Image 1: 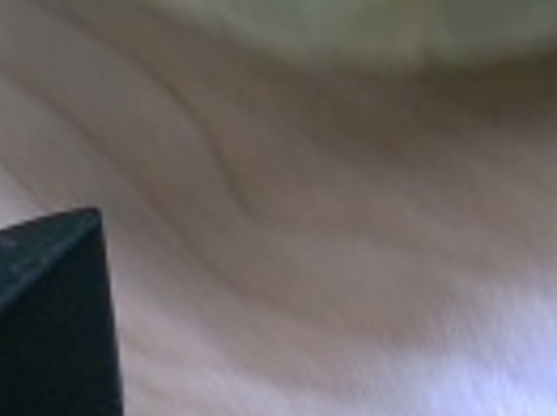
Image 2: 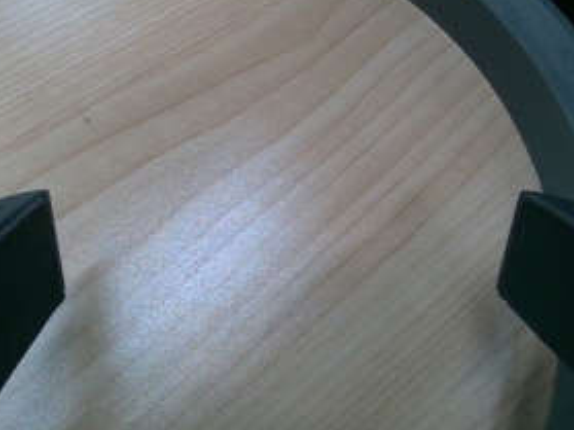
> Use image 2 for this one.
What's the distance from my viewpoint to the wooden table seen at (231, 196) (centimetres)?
I'd estimate 11.9 centimeters.
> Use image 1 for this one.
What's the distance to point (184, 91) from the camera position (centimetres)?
15.5 centimeters from the camera.
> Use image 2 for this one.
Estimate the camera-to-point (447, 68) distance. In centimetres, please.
14.8 centimeters, roughly.
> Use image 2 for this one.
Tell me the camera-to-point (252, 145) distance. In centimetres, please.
The depth is 12.7 centimeters.
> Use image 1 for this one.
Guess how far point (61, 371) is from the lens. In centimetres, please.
It's about 8.4 centimeters away.
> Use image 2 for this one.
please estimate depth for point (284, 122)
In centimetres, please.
Approximately 13.1 centimeters.
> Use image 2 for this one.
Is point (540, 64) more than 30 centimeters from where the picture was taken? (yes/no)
No
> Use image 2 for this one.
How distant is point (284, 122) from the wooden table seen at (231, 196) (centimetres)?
About 2.9 centimeters.
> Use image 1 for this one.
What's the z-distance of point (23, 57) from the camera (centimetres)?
Depth: 16.3 centimeters.
